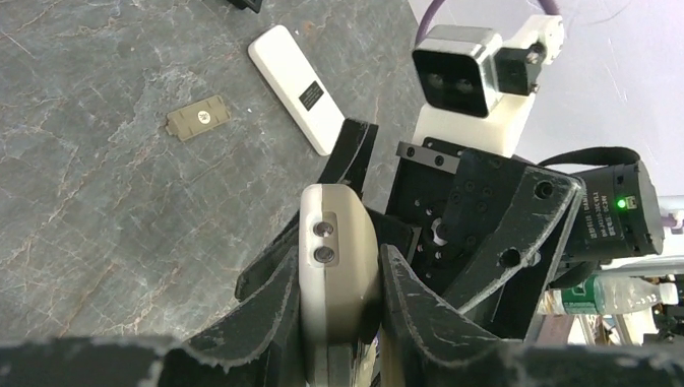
Weighing point <4, 334> against point <347, 381> for camera distance, the nearer is point <347, 381>.
Point <628, 33> has a depth from the camera of 58.5 cm.
The image puts point <634, 36> at a depth of 58.3 cm.
The 3D distance between point <628, 33> and point <491, 247> comes to 56.8 cm.
In camera coordinates, point <405, 145> has a depth of 25.7 cm.
